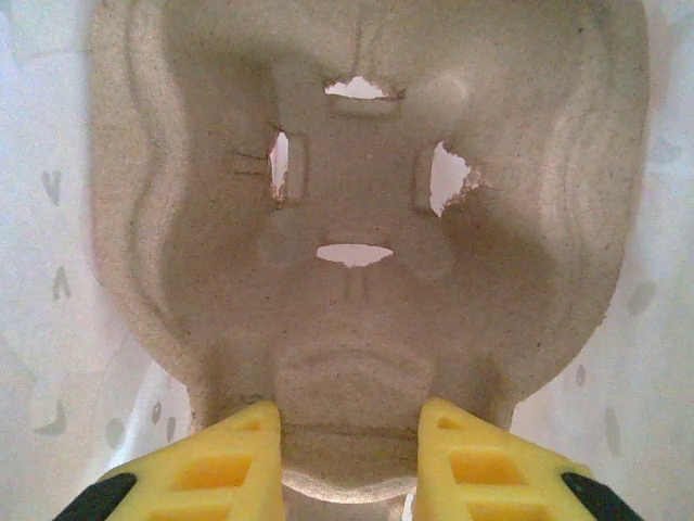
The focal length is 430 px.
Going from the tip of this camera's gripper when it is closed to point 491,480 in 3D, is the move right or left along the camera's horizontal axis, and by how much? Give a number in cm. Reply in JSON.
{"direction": "right", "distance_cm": 2.4}

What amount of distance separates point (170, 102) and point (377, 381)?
2.69 inches

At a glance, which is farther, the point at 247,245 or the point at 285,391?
the point at 247,245

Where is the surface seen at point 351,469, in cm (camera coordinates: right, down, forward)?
(0.1, 4.3, 9.0)

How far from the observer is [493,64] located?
0.09 metres

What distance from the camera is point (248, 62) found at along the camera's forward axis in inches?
3.85

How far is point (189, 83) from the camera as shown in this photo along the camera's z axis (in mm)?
84

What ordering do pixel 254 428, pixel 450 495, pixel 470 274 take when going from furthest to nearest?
pixel 470 274
pixel 254 428
pixel 450 495

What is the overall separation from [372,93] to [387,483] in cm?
9.2

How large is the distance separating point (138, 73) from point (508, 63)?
73 mm

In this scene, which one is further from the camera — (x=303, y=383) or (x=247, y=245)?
(x=247, y=245)

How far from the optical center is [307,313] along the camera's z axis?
0.318 ft

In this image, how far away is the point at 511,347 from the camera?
0.295 ft

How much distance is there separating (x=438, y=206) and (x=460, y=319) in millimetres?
33

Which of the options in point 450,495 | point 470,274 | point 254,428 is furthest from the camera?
point 470,274

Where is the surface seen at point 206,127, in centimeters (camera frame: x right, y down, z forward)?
(-2.9, -2.9, 8.9)

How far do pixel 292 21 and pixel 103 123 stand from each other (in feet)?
0.15

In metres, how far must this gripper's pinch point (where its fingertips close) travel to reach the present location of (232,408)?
0.03

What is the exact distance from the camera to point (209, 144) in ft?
0.29

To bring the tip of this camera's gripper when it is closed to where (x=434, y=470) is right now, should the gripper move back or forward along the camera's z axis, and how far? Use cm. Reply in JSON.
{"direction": "back", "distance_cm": 2.9}

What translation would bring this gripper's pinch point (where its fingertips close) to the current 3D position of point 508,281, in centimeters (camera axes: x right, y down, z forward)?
(3.6, -3.2, 0.3)

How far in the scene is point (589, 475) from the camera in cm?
6.2

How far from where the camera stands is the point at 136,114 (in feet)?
0.26

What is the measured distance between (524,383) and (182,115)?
0.09 meters

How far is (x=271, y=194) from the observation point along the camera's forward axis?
113mm

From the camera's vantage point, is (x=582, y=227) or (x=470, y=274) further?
(x=470, y=274)

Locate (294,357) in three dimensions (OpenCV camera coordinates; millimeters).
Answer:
(-11, 19, 87)
